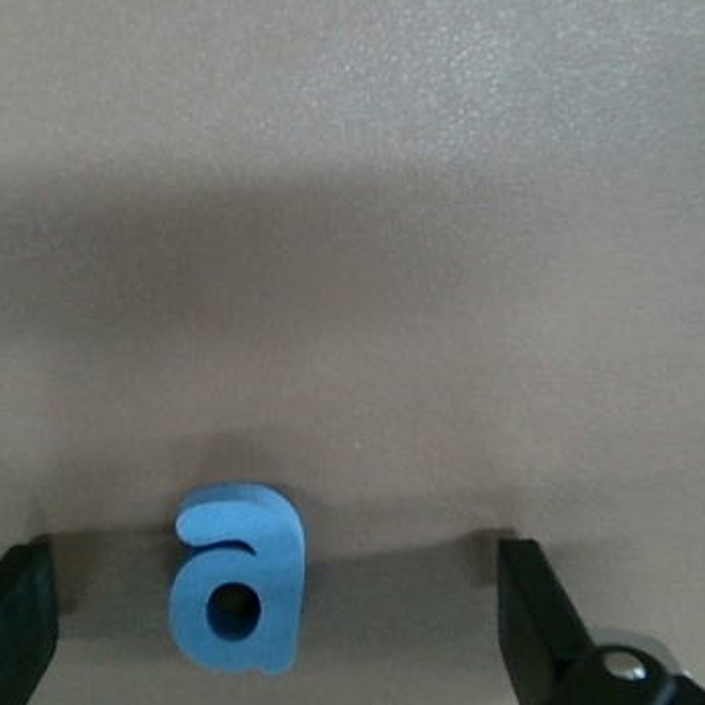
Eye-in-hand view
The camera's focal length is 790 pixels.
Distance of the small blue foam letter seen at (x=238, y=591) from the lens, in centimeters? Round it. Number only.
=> 15
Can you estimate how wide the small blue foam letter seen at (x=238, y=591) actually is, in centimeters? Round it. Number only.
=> 2
